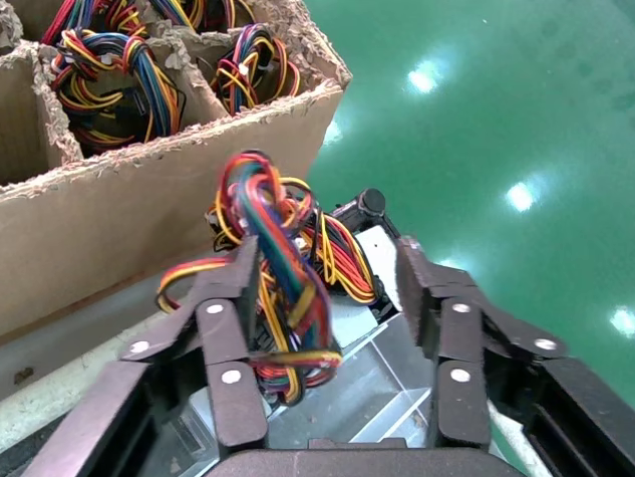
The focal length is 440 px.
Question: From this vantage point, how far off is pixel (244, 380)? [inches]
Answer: 3.4 in or so.

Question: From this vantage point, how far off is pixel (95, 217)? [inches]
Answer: 9.9 in or so.

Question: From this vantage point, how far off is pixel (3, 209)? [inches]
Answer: 8.0 in or so.

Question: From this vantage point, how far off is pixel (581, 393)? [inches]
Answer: 3.4 in or so.

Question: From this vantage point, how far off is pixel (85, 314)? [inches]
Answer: 17.0 in or so.

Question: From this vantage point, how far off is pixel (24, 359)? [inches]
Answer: 16.0 in or so.

